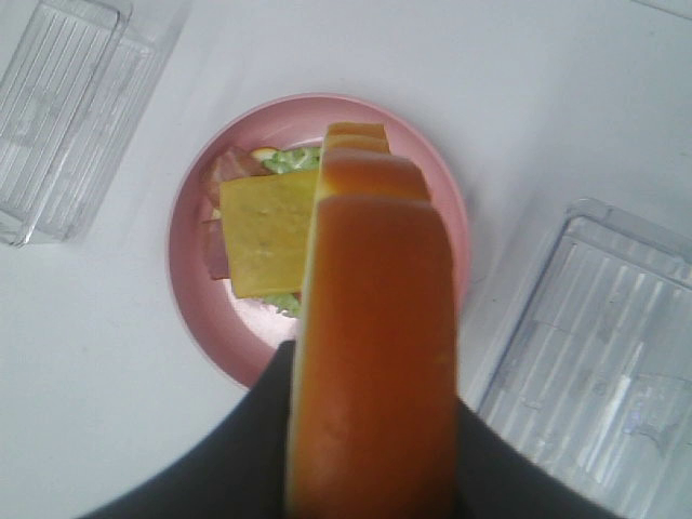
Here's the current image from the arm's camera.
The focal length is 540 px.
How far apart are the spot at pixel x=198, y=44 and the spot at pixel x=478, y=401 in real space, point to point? It comes to 32.7 centimeters.
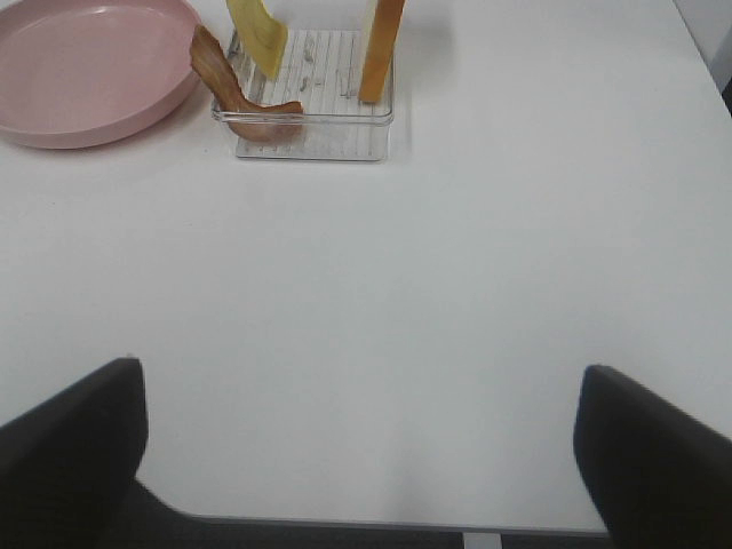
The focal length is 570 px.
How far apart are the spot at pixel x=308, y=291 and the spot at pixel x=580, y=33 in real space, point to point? It comes to 36.4 centimeters.
